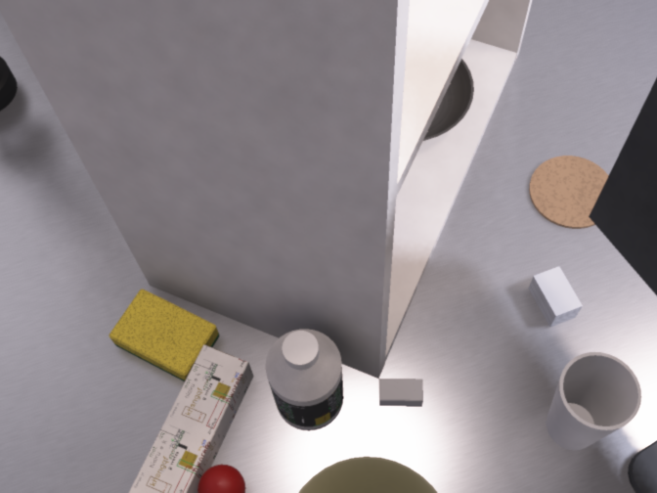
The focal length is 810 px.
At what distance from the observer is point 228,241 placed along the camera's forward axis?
0.659 m

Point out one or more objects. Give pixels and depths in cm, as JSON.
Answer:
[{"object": "block", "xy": [554, 296], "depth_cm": 79.8}, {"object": "sponge", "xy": [162, 334], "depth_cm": 79.8}, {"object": "bottle", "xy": [306, 379], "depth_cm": 68.1}, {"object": "coaster", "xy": [567, 190], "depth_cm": 88.3}]

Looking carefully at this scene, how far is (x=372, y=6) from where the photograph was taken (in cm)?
36.0

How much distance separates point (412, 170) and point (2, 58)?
50.6 cm

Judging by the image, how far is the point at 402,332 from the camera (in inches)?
32.19

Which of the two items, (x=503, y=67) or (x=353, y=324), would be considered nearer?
(x=353, y=324)

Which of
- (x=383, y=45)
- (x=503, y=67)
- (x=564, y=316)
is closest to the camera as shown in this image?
(x=383, y=45)

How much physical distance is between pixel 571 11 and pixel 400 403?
55.3 centimetres

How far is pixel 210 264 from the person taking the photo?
723 mm

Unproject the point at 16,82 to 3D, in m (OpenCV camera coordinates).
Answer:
(-0.376, -0.197, 0.979)

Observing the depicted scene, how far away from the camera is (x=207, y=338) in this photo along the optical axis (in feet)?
2.610

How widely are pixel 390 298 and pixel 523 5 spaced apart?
362mm

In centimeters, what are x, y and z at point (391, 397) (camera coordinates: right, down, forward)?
(6.0, 14.3, 76.5)

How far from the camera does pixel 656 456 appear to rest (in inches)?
29.15

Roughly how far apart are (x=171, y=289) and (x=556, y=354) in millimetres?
392

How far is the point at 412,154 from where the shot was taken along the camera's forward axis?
1.718 ft

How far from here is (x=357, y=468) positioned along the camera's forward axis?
0.742 metres
